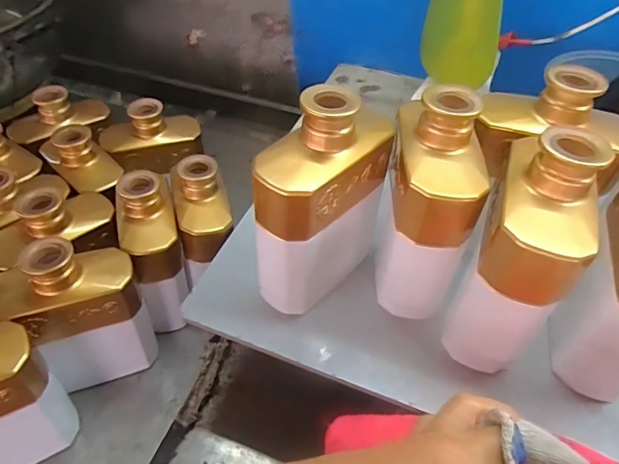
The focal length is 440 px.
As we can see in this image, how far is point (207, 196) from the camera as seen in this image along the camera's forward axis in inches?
16.90

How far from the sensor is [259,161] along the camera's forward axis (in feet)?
0.908

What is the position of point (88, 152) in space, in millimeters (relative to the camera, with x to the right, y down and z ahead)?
(-228, -82, 445)

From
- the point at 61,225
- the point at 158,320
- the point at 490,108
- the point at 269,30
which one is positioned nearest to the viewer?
the point at 490,108

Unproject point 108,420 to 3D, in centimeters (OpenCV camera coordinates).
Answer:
(-18.7, 17.5, 39.9)

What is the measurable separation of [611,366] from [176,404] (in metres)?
0.358

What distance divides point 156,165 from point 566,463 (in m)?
0.464

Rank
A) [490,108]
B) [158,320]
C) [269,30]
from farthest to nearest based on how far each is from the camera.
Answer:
[269,30] → [158,320] → [490,108]

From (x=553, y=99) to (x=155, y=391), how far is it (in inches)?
16.65

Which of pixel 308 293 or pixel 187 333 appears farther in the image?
pixel 187 333

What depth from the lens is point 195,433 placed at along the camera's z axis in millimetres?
406

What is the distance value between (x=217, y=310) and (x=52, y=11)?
1.770ft

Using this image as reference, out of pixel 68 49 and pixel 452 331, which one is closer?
pixel 452 331

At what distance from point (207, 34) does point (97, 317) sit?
1.692ft

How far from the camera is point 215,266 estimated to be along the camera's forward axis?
1.291 ft

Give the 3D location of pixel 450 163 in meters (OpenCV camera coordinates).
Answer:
(0.089, -0.043, 0.280)

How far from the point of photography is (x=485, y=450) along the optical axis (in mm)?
207

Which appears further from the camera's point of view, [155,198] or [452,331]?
[155,198]

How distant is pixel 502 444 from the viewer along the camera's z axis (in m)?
0.206

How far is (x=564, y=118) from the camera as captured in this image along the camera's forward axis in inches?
12.35

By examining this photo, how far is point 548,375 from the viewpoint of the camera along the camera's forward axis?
330 millimetres

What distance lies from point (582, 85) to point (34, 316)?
437 mm

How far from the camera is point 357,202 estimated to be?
31.7cm
